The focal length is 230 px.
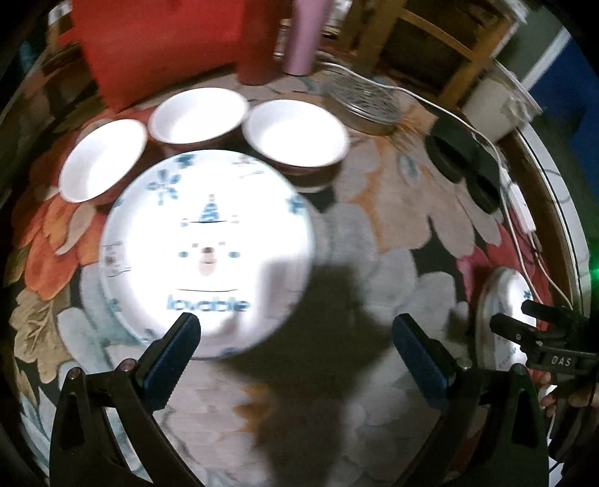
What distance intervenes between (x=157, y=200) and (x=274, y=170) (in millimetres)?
121

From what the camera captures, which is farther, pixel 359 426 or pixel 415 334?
pixel 359 426

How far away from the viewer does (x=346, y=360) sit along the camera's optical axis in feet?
0.641

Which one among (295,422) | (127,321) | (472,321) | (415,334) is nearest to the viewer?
(415,334)

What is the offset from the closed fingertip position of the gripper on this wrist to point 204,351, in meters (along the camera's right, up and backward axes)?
(-0.068, -0.039, -0.015)

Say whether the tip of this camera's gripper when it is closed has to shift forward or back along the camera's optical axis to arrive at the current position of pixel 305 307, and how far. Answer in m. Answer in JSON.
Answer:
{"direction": "forward", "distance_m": 0.075}

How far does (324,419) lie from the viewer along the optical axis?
0.559 ft

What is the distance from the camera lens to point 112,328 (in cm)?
15.5

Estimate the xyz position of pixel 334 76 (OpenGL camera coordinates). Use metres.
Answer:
(0.061, 0.294, -0.310)

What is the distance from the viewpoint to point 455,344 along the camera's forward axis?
0.224 meters

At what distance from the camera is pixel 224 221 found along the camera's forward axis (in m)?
0.209

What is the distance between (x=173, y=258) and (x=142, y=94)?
295 millimetres

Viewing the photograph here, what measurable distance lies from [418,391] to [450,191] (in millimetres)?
309

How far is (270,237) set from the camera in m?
0.210

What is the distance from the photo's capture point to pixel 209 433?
0.473ft

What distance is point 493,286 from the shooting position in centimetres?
22.0

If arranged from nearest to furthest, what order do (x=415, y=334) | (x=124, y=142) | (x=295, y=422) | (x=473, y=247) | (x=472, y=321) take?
1. (x=415, y=334)
2. (x=295, y=422)
3. (x=124, y=142)
4. (x=472, y=321)
5. (x=473, y=247)

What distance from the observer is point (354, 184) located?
26.9cm

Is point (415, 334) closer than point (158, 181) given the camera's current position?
Yes

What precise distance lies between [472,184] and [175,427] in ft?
1.803

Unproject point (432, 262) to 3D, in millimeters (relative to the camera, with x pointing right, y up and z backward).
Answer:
(168, -17, -256)

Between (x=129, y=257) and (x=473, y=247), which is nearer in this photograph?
(x=129, y=257)

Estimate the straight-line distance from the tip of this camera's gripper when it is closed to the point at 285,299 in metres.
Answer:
0.049

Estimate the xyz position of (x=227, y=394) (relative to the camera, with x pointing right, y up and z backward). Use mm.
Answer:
(-62, -125, -163)

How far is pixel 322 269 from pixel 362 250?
51 mm

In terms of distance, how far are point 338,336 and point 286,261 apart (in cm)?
8.6

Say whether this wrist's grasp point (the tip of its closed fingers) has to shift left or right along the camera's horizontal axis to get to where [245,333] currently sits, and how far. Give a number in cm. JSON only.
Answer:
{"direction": "left", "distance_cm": 4.1}
